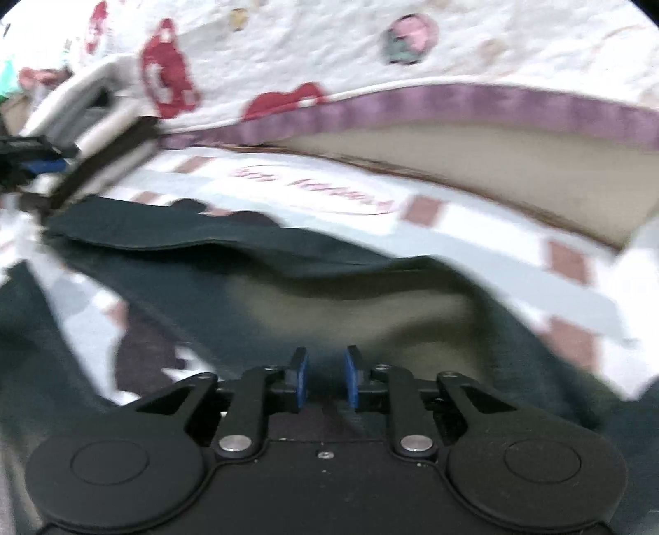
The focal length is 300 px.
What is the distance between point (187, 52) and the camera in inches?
16.31

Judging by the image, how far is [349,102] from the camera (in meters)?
0.362

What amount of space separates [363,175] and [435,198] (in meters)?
0.106

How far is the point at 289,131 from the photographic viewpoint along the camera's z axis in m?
0.446

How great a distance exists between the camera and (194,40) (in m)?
0.390

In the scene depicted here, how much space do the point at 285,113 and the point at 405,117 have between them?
19.5cm

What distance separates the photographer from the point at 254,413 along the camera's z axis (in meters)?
0.068

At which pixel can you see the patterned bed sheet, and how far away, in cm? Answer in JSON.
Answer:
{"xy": [473, 231], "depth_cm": 31.3}

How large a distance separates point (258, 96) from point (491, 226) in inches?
15.84

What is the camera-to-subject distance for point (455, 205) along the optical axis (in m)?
0.346

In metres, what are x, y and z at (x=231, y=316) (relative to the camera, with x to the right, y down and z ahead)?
(-0.074, 0.026, 0.235)

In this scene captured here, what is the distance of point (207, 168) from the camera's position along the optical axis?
478 millimetres

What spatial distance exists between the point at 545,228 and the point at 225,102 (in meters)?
0.551

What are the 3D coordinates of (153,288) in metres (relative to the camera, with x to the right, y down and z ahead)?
(-0.176, 0.004, 0.280)

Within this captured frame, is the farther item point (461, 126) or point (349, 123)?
point (349, 123)

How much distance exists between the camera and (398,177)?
39.5cm

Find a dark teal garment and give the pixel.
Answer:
(312, 279)

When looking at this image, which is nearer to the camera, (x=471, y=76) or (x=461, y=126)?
(x=471, y=76)

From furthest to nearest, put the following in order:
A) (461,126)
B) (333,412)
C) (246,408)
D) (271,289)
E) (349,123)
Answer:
(349,123)
(461,126)
(271,289)
(333,412)
(246,408)
